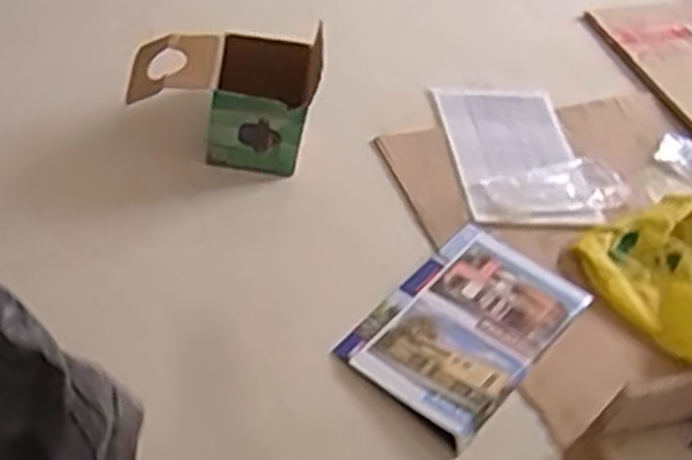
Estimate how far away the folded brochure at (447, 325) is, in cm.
113.9
